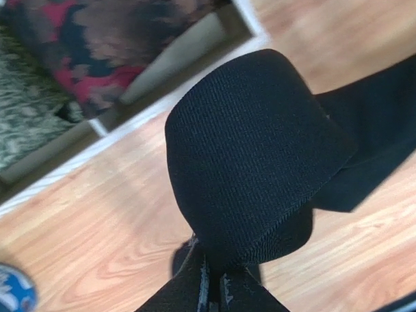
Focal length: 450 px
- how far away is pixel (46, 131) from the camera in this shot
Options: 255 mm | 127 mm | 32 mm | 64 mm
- 255 mm
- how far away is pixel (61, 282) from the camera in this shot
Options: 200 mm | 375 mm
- 375 mm
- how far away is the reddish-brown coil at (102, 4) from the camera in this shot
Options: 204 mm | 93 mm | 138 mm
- 204 mm
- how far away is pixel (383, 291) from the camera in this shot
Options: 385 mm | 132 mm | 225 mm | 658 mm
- 385 mm
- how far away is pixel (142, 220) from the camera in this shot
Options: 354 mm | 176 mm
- 354 mm
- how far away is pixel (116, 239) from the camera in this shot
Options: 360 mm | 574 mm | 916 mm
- 360 mm
